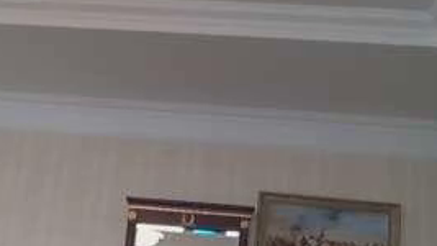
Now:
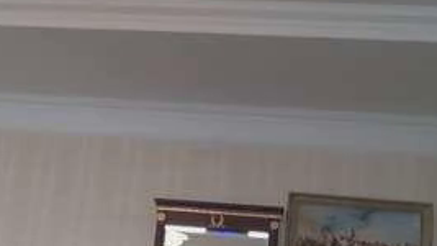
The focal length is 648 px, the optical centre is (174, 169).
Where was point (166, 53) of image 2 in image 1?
[137, 52]
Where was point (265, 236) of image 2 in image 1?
[236, 235]
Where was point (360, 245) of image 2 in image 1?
[329, 244]
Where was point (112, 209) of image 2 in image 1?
[84, 207]
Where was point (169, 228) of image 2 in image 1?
[141, 227]
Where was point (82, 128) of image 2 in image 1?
[55, 126]
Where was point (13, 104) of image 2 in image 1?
out of view
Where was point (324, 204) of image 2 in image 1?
[295, 204]
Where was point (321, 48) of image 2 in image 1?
[290, 49]
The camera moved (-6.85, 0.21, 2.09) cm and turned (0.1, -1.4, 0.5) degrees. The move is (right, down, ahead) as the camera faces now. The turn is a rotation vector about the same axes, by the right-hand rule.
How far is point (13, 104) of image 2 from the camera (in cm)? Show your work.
In image 1: out of view, so can't triangulate
Depth ≈ 409.3 cm
